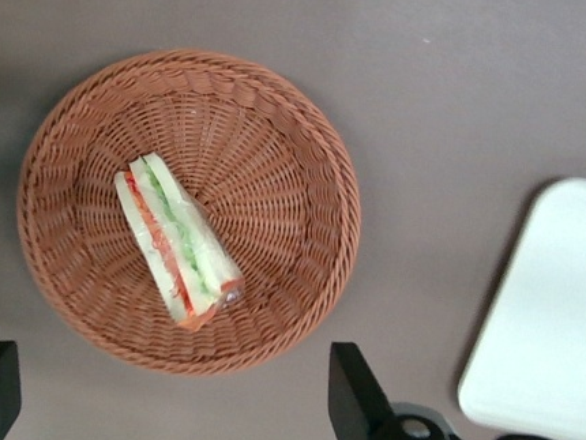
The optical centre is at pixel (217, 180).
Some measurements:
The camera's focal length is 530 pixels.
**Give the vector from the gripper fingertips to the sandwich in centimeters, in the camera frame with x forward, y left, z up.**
[23.6, 0.4, -2.2]

